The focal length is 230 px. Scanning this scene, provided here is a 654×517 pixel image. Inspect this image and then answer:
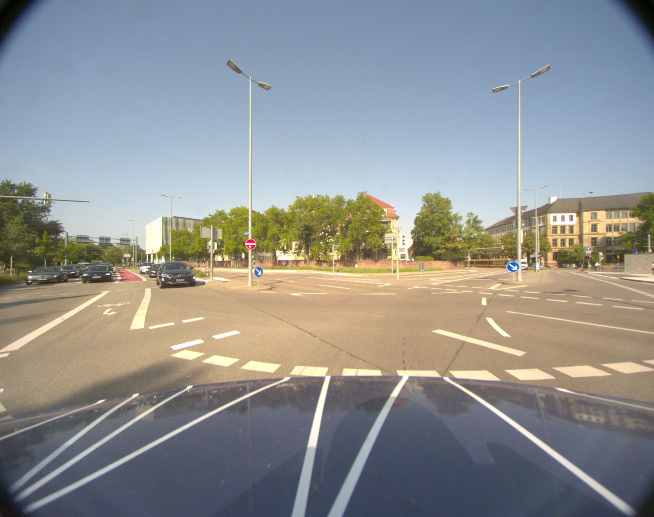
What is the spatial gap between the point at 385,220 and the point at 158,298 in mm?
62172

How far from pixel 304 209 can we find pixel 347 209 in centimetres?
1486

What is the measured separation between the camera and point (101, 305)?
31.1 feet

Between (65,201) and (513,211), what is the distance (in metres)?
27.8

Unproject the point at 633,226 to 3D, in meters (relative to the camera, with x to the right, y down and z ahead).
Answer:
(82.72, -9.39, 62.20)

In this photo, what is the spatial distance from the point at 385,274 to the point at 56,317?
89.8ft

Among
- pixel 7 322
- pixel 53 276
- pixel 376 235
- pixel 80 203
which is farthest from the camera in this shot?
pixel 376 235

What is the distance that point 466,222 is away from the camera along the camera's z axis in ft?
204

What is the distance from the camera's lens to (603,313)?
6615mm

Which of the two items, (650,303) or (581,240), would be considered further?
(581,240)

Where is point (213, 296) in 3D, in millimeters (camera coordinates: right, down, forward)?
(-5673, 1720, 11295)

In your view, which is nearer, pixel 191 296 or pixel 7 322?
pixel 7 322

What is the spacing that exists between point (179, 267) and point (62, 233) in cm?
6313

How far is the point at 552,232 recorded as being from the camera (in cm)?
7955

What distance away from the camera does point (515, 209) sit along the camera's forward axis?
46.3ft

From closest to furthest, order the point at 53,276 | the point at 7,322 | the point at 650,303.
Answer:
the point at 7,322, the point at 650,303, the point at 53,276

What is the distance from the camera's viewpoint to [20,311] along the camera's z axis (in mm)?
8592

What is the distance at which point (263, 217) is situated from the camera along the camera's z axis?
5983cm

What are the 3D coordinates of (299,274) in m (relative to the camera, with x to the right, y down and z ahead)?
(-3.20, 1.50, 25.77)

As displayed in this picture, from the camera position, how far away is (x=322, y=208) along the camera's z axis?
54.7 metres

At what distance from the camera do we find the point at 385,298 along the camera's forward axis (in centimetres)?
941

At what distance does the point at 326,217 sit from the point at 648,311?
55.4 meters

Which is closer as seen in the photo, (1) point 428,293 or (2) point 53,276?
(1) point 428,293
